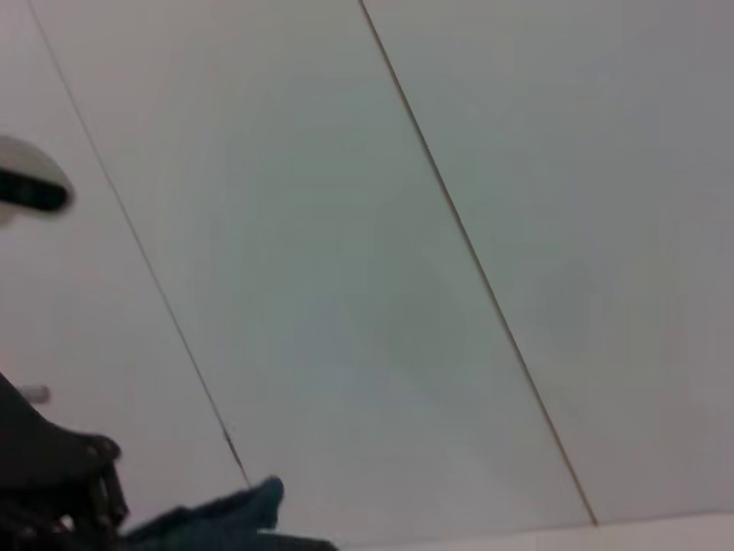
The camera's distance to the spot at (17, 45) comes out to 79.0 cm.
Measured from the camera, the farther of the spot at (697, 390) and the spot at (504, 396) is the spot at (504, 396).
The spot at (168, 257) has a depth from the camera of 73.9 cm.
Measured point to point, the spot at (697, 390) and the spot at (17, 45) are 77.4 cm apart.
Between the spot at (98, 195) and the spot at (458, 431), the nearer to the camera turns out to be the spot at (458, 431).
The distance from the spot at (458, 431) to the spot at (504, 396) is 5.9 cm.
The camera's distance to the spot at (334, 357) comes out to 63.1 cm.
